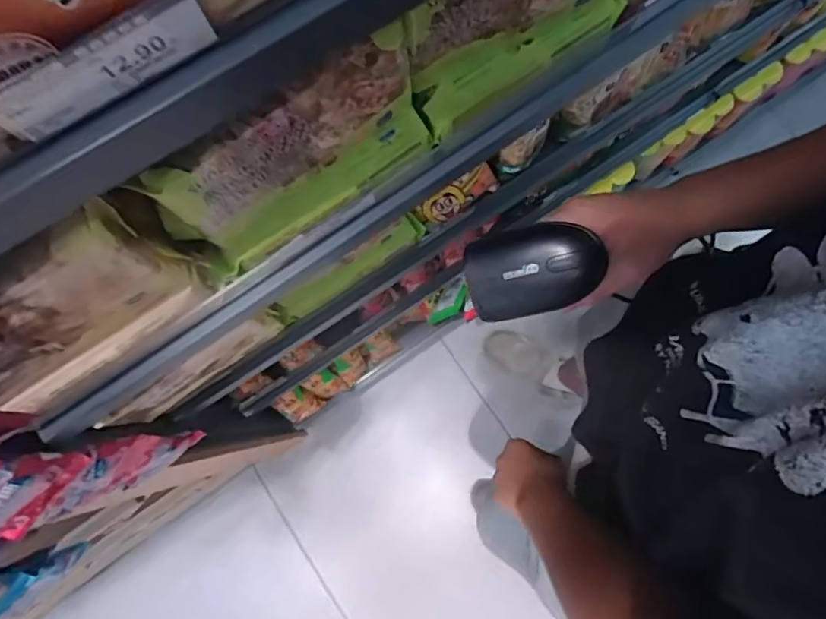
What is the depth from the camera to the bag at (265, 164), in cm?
44.7
